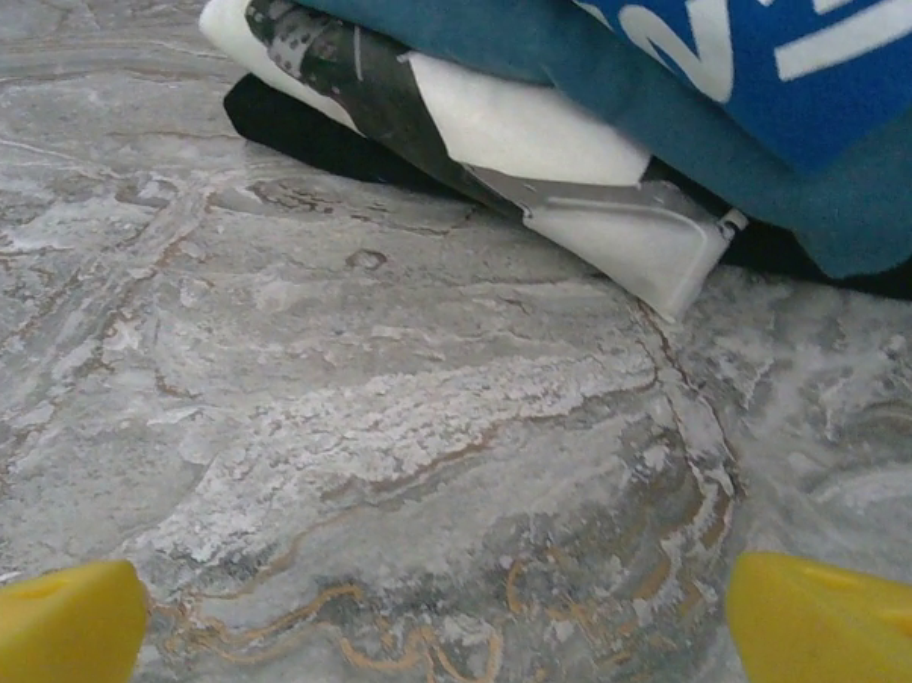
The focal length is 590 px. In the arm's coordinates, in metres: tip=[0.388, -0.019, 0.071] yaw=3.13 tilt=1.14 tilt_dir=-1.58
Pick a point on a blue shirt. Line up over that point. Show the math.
Blue shirt: at (730, 90)
Where the gripper would land: (440, 669)
Gap right in the image ≈ 0.069 m
Gap up in the image ≈ 0.098 m
Image right, in the arm's axes = (cos(yaw), sin(yaw)) = (cos(3.13), sin(3.13)) = (-1.000, 0.012)
Image up, in the arm's axes = (-sin(yaw), cos(yaw)) = (-0.012, -1.000)
Move = gap right × image right + gap up × image up = 0.069 × (-1.000, 0.012) + 0.098 × (-0.012, -1.000) = (-0.070, -0.097) m
Target = tip + move = (0.388, -0.019) + (-0.070, -0.097) = (0.318, -0.116) m
Length of the move = √((-0.070)² + (-0.097)²) = 0.120 m
Lined up before the move (within 0.02 m)? 0.120 ≥ 0.02, so no
